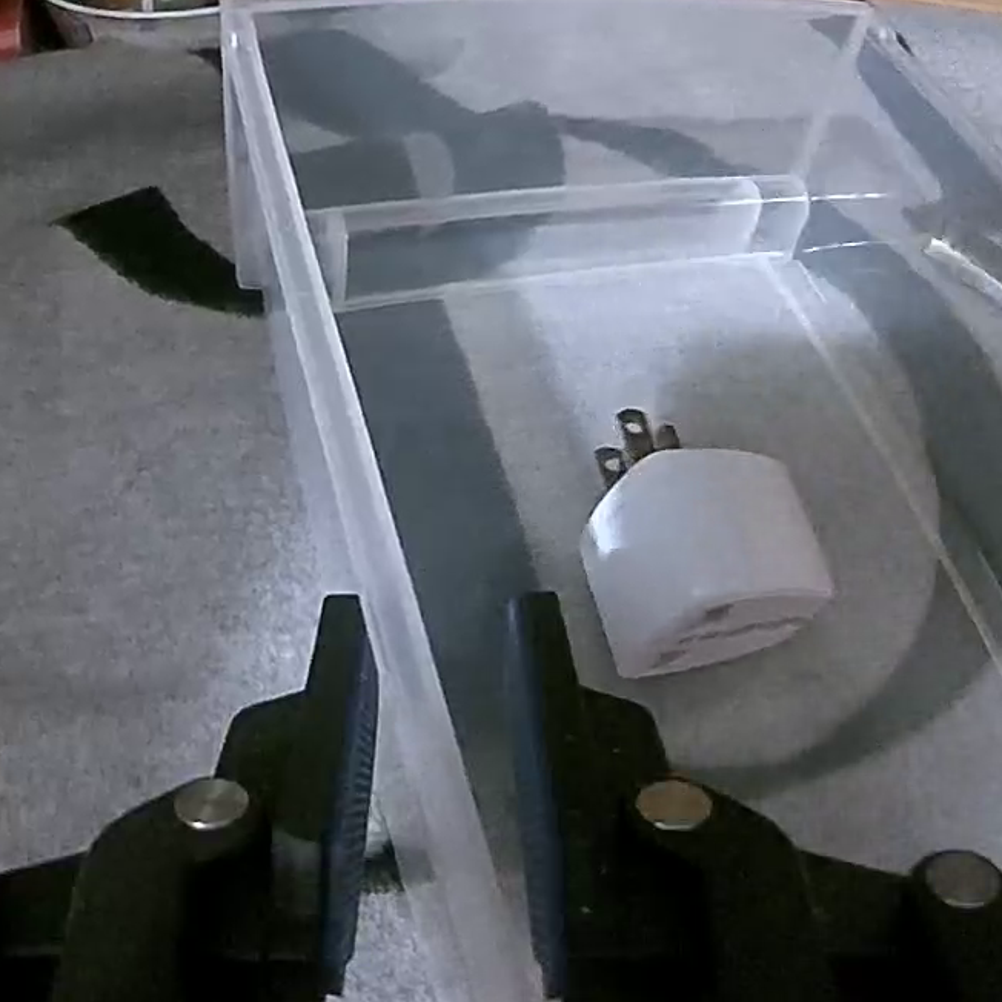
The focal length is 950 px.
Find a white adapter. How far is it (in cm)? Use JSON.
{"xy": [704, 561], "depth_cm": 14.9}
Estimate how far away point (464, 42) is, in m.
0.191
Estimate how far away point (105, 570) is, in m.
0.176
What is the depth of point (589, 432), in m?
0.211
